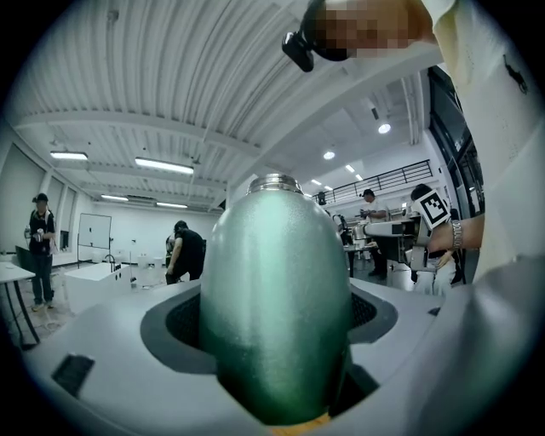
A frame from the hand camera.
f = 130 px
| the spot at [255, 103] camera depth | 1365 millimetres |
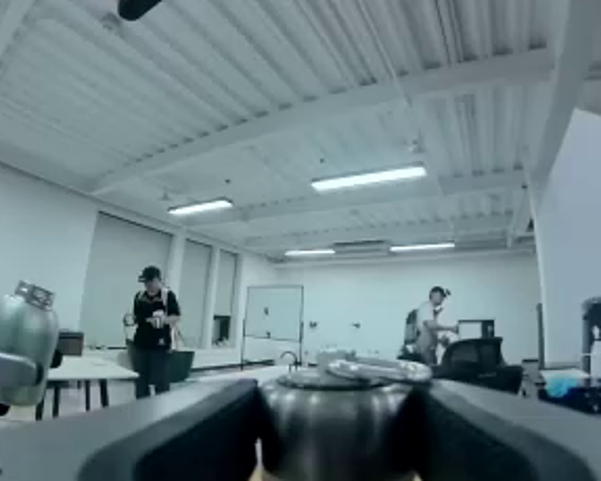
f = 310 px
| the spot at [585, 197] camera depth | 2439 millimetres |
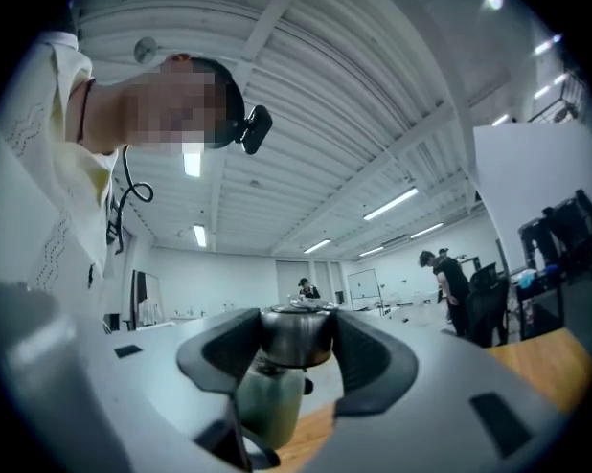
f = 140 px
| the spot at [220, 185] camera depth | 1999 millimetres |
